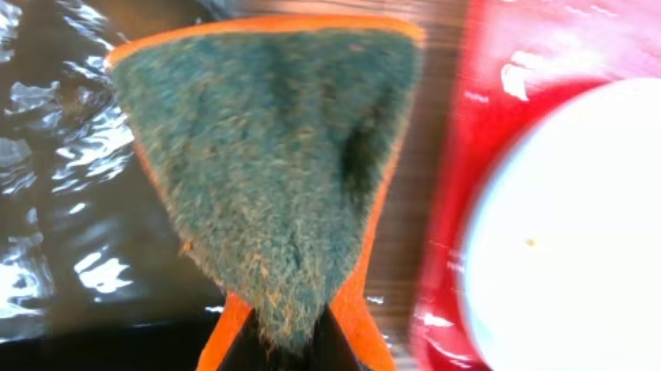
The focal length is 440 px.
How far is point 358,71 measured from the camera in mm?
82

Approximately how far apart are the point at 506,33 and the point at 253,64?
0.180 m

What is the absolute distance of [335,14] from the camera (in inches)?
7.72

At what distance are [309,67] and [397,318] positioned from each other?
204mm

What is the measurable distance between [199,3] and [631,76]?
0.738 ft

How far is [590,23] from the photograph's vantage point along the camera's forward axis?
0.753 feet

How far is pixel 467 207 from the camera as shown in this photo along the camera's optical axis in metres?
0.242

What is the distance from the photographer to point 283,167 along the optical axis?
77 mm

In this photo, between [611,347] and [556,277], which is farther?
[611,347]

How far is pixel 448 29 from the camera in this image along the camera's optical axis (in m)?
0.212

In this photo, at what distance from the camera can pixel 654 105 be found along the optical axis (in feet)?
0.822

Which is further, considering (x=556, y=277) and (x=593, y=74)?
(x=556, y=277)

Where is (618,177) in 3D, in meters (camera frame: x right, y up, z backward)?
(0.161, 0.005, -0.261)

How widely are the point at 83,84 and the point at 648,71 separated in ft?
0.924

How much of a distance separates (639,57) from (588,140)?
0.049 metres

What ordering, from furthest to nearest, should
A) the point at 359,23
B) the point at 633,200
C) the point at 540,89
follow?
the point at 633,200
the point at 540,89
the point at 359,23

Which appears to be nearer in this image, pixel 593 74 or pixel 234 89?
pixel 234 89

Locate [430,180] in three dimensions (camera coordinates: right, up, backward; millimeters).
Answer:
(51, 3, -234)

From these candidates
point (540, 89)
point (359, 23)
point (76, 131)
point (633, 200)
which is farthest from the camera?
point (633, 200)

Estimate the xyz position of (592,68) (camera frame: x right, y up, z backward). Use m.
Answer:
(0.135, 0.061, -0.237)

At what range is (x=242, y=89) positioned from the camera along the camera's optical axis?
3.05 inches

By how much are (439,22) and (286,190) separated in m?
0.165

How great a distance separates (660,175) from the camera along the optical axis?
0.267 meters
